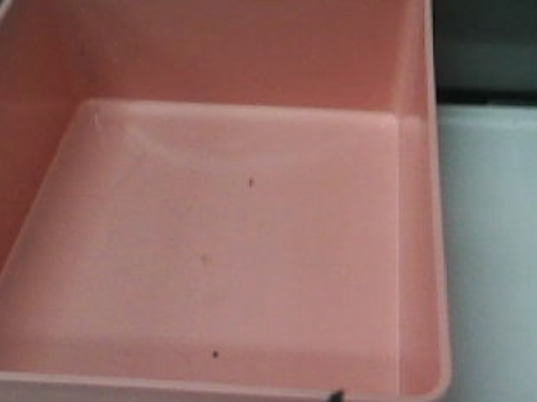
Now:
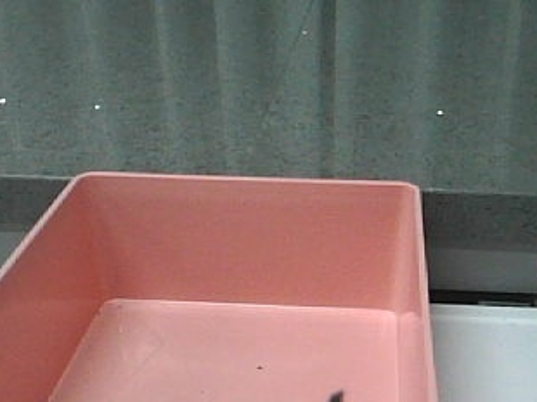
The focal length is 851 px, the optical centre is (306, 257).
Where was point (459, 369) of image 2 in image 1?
[465, 180]
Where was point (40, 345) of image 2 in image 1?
[11, 160]
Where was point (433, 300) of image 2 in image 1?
[440, 102]
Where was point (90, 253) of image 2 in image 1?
[59, 49]
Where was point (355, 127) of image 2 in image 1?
out of view
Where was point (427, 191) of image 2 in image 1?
out of view
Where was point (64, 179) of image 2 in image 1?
out of view
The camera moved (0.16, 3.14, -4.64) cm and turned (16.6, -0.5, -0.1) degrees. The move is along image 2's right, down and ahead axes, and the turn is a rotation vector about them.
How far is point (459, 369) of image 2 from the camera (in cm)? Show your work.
Match in image 1: (465, 180)
Lens distortion: small
Without the rotation = (465, 180) rotated by (-16.6, 0.5, 0.1) degrees = (475, 429)
Parallax in y = 429 - 369 = 60 px
Pixels from centre = 429 - 257 = 172 px
Depth = (focal length × move down - pixels from centre × move ahead) / parallax = (851 × 3.14 - 172 × (-4.64)) / 60 = (2672.14 - (-798.08)) / 60 = 3470.22 / 60 = 57.8 cm
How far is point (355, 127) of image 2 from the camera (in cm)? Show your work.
Match in image 1: out of view, so can't triangulate
Depth by eye ≈ 70.4 cm
